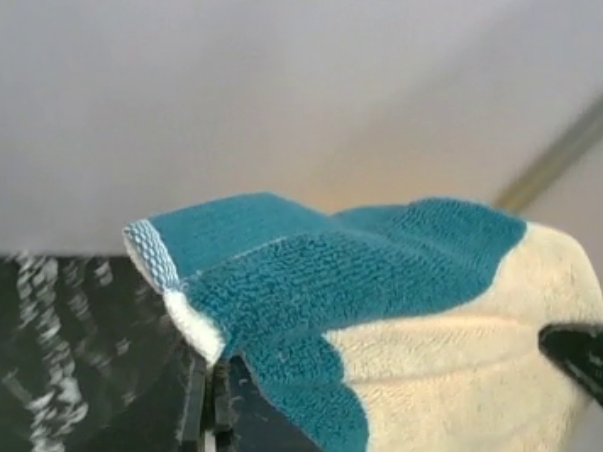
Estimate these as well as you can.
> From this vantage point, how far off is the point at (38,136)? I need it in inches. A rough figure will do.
24 in.
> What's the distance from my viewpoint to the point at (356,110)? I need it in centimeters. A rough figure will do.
75 cm.
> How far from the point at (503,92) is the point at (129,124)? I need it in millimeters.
444 mm.
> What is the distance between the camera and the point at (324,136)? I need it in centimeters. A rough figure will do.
77 cm.
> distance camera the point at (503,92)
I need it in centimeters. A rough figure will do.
82 cm.
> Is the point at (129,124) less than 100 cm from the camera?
Yep.
